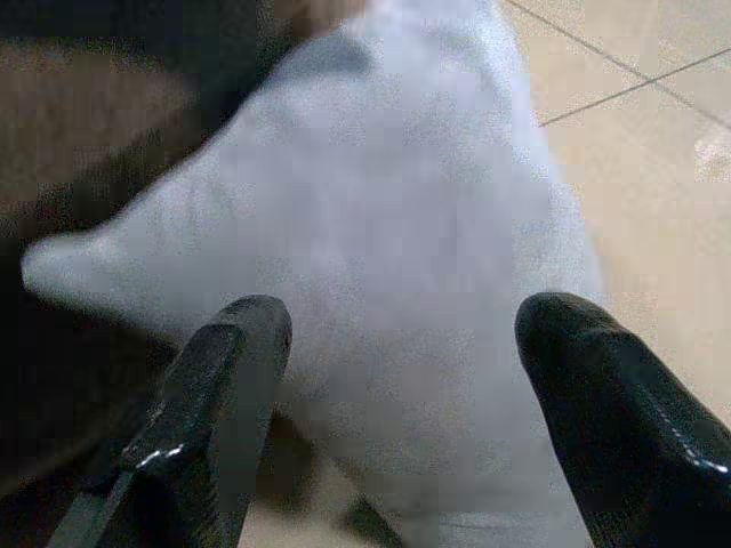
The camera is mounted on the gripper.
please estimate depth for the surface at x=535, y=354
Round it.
0.10 metres

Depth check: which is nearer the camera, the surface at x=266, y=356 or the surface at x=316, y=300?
The surface at x=266, y=356

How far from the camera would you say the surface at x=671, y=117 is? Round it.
0.69 metres

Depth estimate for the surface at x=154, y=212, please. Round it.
0.17 metres

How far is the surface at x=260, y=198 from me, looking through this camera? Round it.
0.17 metres

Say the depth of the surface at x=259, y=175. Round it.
0.18 metres

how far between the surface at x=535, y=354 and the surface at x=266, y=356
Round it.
0.05 metres

